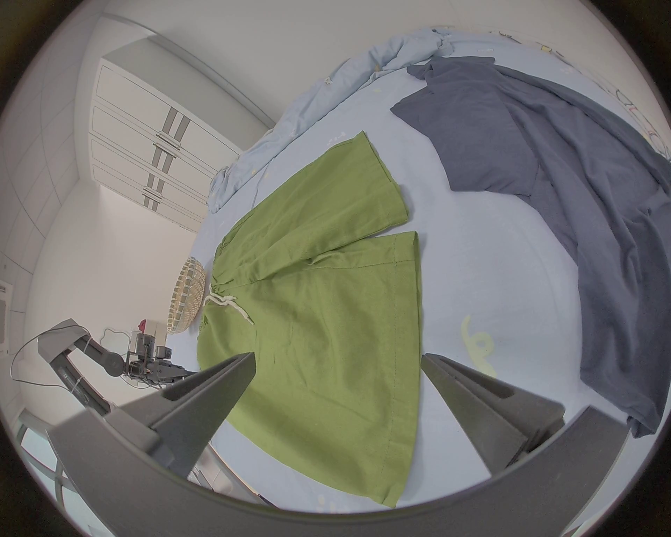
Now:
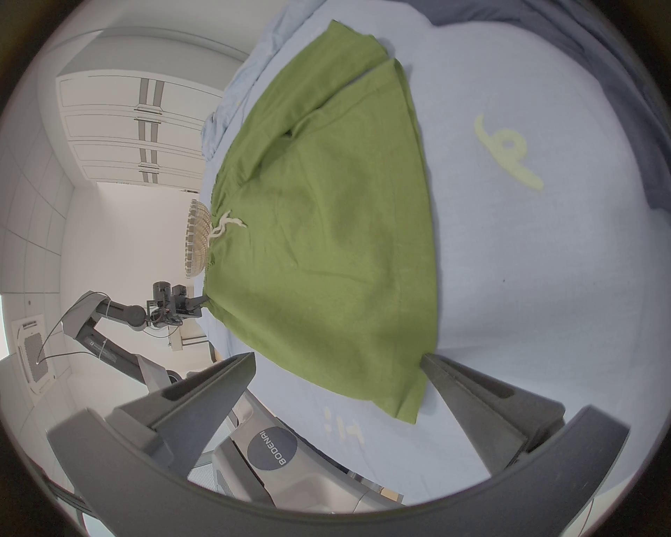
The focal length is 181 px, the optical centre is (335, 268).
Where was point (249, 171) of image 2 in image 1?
[264, 275]
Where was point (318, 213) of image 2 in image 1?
[331, 352]
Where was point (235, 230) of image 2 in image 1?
[239, 319]
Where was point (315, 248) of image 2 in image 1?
[326, 381]
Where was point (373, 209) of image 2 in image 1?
[379, 369]
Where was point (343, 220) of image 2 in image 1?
[353, 369]
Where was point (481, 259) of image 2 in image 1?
[447, 416]
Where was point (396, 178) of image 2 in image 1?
[399, 351]
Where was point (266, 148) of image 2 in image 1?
[286, 266]
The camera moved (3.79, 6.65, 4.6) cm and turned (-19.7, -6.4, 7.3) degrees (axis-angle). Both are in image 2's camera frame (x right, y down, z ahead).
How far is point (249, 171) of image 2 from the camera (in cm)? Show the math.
Match in image 1: (264, 275)
Lens distortion: too large to triangulate
Depth ≈ 22.3 cm
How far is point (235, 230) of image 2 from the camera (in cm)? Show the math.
Match in image 1: (239, 319)
Lens distortion: too large to triangulate
Depth ≈ 28.4 cm
